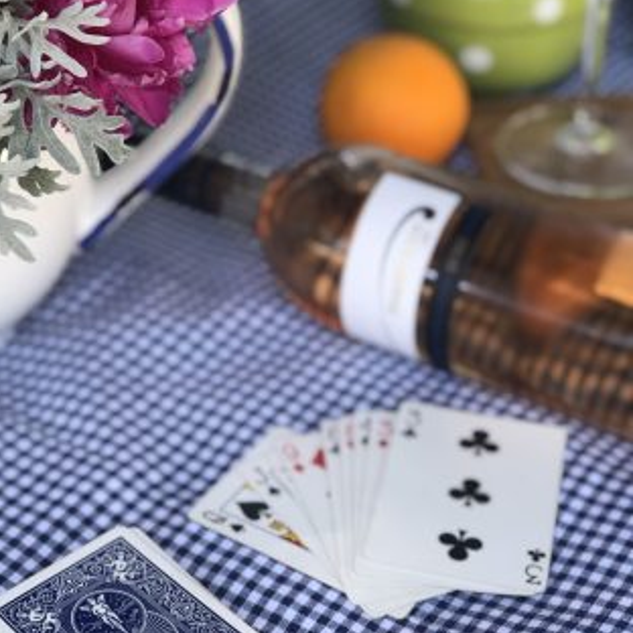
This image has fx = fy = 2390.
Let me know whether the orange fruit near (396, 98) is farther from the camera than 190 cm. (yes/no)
No.
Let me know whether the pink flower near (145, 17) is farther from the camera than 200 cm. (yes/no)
No.
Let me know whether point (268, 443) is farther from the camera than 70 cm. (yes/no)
Yes.
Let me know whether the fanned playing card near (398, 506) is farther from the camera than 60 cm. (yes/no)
Yes.
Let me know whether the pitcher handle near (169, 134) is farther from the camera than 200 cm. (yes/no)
No.
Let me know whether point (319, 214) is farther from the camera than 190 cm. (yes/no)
No.
